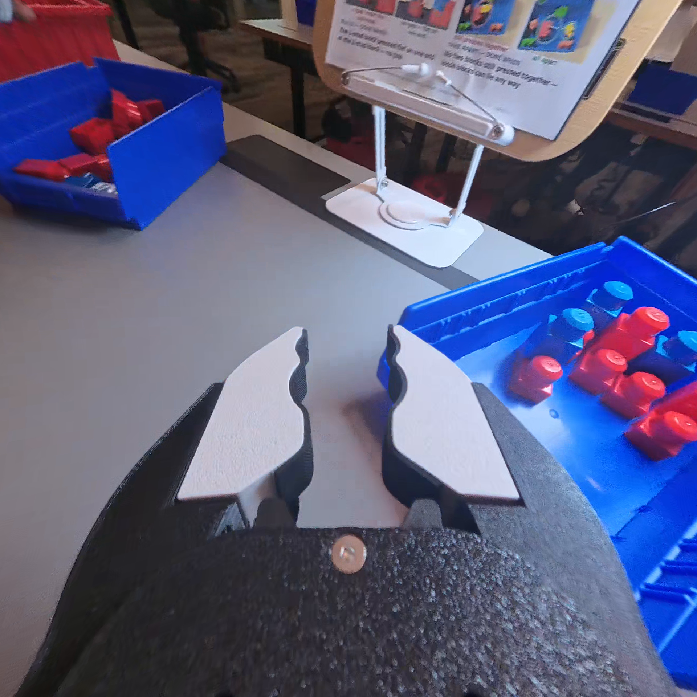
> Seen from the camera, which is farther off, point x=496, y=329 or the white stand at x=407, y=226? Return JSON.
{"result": "white stand at x=407, y=226"}
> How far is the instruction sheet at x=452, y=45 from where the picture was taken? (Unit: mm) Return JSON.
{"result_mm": 293}
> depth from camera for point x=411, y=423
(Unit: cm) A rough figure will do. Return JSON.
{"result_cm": 8}
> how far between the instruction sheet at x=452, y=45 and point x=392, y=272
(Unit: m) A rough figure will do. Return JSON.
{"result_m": 0.23}
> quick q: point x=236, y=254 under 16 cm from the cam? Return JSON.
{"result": false}
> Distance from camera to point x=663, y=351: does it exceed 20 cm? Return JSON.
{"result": true}
